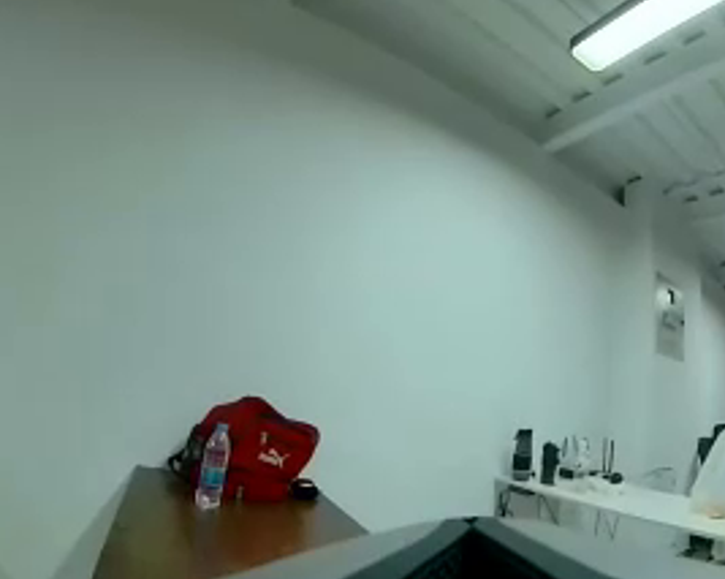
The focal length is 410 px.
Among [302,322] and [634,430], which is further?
[634,430]

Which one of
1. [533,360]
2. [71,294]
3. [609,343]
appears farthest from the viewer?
[609,343]

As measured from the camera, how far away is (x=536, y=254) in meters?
2.17

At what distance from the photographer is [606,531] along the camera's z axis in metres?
1.92

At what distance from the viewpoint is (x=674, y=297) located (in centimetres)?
251.6

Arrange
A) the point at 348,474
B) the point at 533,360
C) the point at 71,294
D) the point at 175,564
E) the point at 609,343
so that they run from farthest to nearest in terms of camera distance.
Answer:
the point at 609,343 > the point at 533,360 > the point at 348,474 > the point at 71,294 > the point at 175,564

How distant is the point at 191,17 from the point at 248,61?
12.26 inches

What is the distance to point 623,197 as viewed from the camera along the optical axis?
9.092 ft

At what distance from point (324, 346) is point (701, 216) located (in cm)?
322.5

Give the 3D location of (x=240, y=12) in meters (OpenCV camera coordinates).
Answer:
(-0.570, -1.202, 1.656)

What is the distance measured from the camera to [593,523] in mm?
1919

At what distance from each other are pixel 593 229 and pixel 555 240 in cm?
46.9

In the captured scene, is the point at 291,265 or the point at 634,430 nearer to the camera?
the point at 291,265

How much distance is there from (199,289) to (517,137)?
6.300 ft

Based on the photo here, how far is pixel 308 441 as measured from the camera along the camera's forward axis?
1.30m

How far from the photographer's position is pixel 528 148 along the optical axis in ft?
7.53

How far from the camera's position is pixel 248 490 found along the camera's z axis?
1097 mm

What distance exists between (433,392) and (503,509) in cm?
73.9

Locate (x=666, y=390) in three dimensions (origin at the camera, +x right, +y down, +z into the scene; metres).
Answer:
(2.091, 0.684, 2.285)

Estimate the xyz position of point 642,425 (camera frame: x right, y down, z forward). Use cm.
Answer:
(174.9, 85.7, 210.9)

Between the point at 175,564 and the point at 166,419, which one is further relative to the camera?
the point at 166,419

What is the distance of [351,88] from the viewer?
1.82m

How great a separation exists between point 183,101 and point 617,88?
210.8 cm
